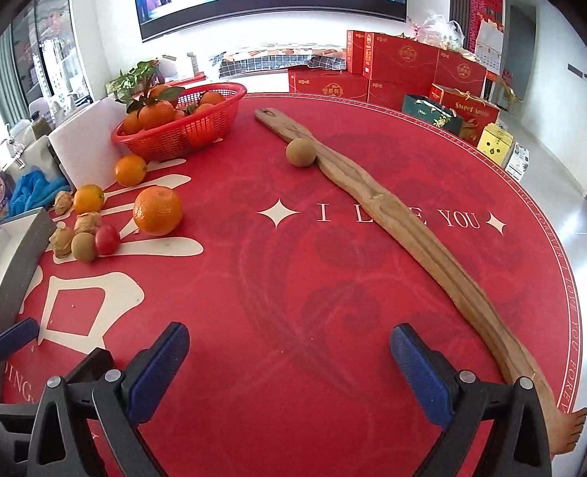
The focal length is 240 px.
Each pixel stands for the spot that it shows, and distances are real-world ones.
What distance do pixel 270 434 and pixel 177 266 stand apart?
112 millimetres

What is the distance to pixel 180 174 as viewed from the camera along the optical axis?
0.21 m

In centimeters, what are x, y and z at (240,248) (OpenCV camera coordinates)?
(-3.3, 0.6, 14.9)

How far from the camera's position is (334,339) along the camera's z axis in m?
0.11

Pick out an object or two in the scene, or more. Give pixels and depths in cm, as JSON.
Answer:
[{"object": "green kiwi", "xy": [84, 246], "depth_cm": 13.4}, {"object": "red tomato", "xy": [108, 240], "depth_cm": 14.1}, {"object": "long wooden back-scratcher", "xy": [404, 238], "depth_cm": 14.1}, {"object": "brown ball", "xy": [301, 152], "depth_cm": 19.0}]

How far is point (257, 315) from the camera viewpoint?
0.12m

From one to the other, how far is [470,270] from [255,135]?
245 millimetres

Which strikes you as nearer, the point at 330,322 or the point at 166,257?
the point at 330,322

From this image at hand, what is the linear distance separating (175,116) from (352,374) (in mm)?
285

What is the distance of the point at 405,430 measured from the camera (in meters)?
0.08

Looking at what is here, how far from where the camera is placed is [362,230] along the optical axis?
0.15 meters

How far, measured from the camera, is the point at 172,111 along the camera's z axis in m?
0.21

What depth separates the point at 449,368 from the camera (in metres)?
0.07

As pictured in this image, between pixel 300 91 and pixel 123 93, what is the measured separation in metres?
1.37

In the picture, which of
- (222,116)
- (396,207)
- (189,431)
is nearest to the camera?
(189,431)

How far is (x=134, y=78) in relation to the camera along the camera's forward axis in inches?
46.95

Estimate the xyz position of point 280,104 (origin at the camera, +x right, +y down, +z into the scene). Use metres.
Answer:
(-0.018, -0.203, 0.327)
